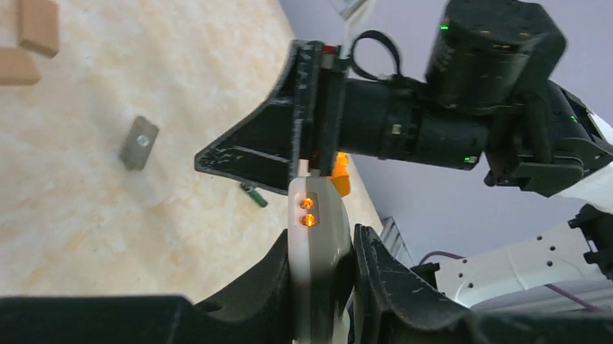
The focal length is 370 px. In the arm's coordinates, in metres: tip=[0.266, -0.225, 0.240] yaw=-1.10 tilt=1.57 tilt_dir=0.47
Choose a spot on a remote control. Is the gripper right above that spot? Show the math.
Remote control: at (316, 230)
Going straight down, the gripper lands at: (57, 340)
Error right in the picture: about -0.025 m (as if seen from straight overhead; perspective puts the point's pixel right of the landing spot)
Error up in the picture: about -0.015 m (as if seen from straight overhead; perspective puts the point's pixel above the landing spot)
Picture right, in the arm's axes = (cos(yaw), sin(yaw)) = (cos(-1.10), sin(-1.10)) = (0.454, -0.891)
Picture up, in the arm's axes = (-sin(yaw), cos(yaw)) = (0.891, 0.454)
Move = error right * picture right + error up * picture up = -0.025 * (0.454, -0.891) + (-0.015) * (0.891, 0.454) = (-0.025, 0.015) m
Target = tip + move = (0.266, -0.225) + (-0.025, 0.015) = (0.241, -0.210) m
Distance to move = sqrt((-0.025)^2 + 0.015^2) = 0.029 m
Lined up (within 0.02 m)? 0.029 >= 0.02, so no
